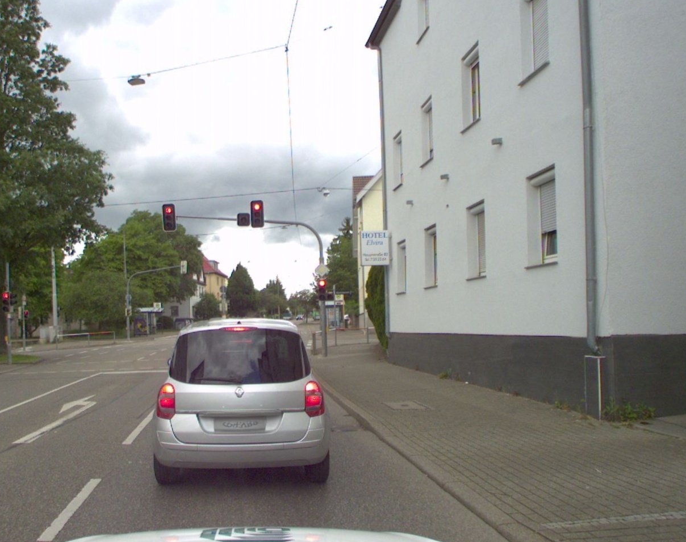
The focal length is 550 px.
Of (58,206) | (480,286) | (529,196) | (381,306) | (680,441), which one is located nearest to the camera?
(680,441)

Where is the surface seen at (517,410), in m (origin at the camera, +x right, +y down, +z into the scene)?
(2.41, 2.00, 8.41)

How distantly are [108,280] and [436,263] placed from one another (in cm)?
4270

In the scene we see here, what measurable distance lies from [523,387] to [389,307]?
7.45 m

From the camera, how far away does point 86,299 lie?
46986 millimetres

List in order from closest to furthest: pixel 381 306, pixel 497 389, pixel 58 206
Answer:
1. pixel 497 389
2. pixel 381 306
3. pixel 58 206

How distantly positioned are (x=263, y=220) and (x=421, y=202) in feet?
28.6

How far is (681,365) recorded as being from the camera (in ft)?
25.8

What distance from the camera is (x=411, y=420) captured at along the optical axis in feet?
25.5

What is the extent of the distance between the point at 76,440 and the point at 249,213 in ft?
50.4

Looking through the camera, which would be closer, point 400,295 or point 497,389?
point 497,389

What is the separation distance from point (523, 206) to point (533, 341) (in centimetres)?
216

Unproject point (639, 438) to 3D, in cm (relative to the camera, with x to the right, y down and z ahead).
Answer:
(308, 181, 651)

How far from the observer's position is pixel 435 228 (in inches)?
531

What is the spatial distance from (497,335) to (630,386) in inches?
118

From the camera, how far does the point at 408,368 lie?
14951 mm

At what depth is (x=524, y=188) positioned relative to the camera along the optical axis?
9.74 metres

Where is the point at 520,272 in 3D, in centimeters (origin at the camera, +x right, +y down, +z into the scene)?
(278, 7, 982)

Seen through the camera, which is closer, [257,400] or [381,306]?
[257,400]

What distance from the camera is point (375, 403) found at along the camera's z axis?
9237mm

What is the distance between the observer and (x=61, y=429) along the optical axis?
282 inches

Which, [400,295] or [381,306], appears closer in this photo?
[400,295]

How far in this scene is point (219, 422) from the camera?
460 centimetres
